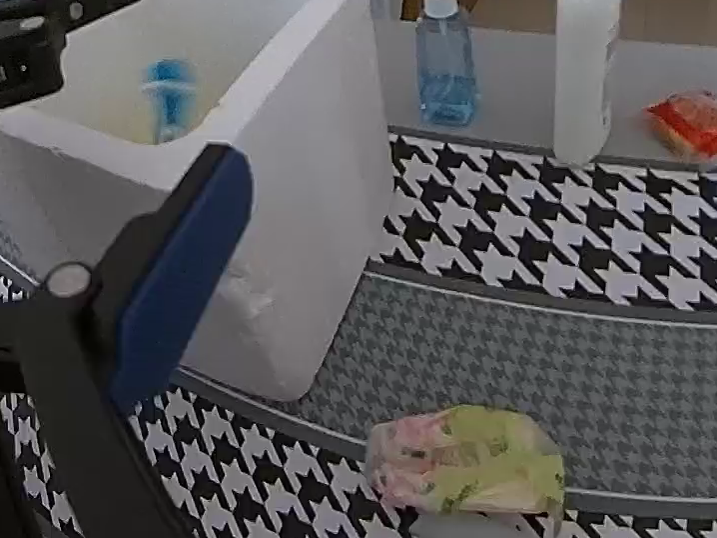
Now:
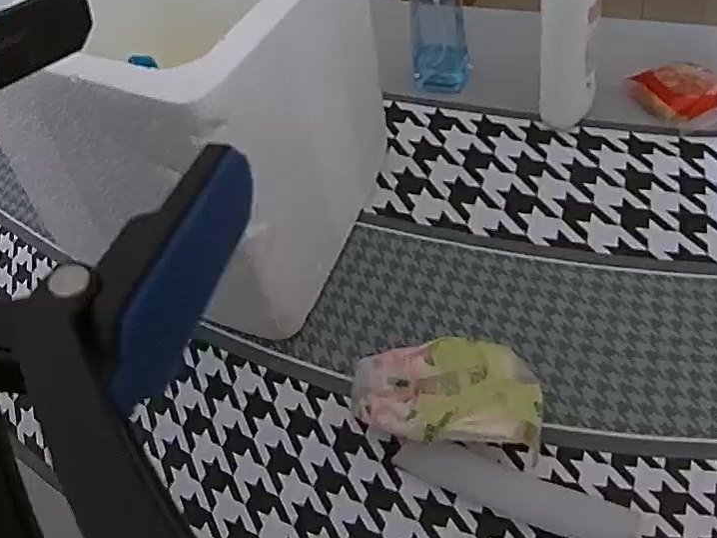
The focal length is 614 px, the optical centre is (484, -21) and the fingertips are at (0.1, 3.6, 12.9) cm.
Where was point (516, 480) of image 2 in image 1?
out of view
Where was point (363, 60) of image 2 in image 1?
[370, 104]
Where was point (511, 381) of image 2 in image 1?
[532, 453]
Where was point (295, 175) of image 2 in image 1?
[300, 229]
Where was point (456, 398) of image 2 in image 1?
[475, 470]
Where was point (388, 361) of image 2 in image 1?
[403, 430]
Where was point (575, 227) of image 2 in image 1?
[593, 276]
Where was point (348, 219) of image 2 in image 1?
[355, 268]
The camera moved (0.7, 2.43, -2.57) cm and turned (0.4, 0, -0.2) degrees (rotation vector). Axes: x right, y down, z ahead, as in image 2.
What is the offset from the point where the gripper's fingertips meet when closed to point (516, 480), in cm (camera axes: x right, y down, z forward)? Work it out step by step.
In image 1: out of view, so can't triangulate
Depth: about 19.2 cm
Right of the camera: about 1.3 cm
Down from the camera: about 20.8 cm
Offset = (right, down, depth) - fingertips = (1.3, 20.8, 19.2) - (0.1, 3.6, 12.9) = (1.2, 17.2, 6.3) cm
Between the fingers? no
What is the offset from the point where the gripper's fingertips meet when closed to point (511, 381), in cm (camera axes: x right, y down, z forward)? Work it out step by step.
In image 1: (532, 453)
Lens distortion: too large to triangulate
Depth: about 21.7 cm
Right of the camera: about 1.2 cm
Down from the camera: about 16.8 cm
Offset = (right, down, depth) - fingertips = (1.2, 16.8, 21.7) - (0.1, 3.6, 12.9) = (1.1, 13.2, 8.8) cm
Between the fingers? no
